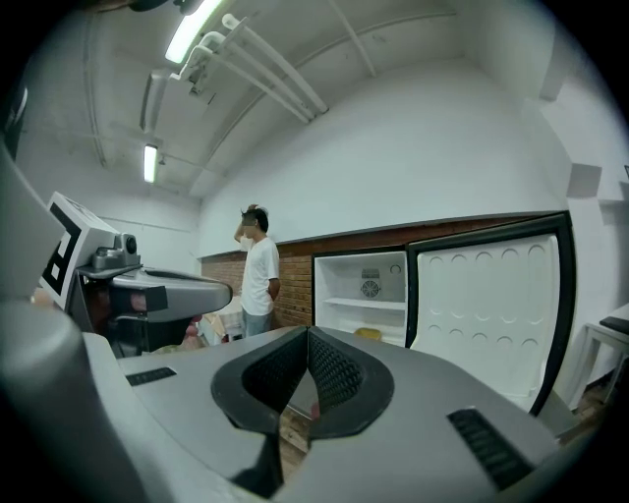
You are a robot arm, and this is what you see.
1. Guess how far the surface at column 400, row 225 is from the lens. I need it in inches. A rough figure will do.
34
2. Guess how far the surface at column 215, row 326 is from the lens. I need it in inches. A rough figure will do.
39
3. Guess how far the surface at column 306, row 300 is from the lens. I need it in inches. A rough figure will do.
52
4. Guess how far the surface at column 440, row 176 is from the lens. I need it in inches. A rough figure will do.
27
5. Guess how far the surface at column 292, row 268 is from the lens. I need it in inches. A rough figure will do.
57
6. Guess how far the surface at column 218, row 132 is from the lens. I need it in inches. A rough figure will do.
66
